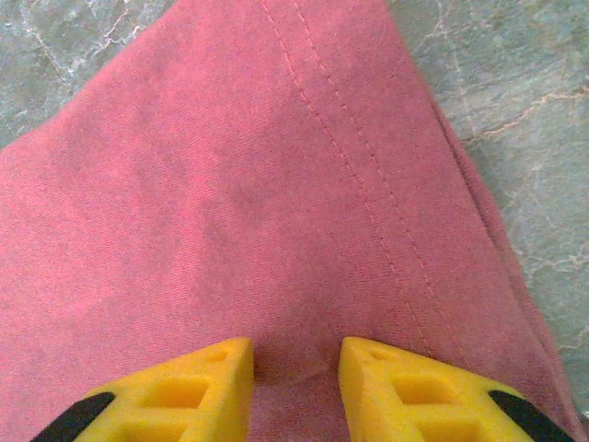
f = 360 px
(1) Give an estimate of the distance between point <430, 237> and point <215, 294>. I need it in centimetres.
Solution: roughly 5.9 cm
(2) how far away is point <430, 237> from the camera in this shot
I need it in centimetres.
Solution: It's 8.1 cm away.
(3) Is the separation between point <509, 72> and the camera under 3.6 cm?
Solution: No.
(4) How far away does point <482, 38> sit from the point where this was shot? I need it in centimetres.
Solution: Looks like 7.6 cm.
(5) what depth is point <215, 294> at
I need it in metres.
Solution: About 0.101 m.
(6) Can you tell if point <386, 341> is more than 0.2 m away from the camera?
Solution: No.
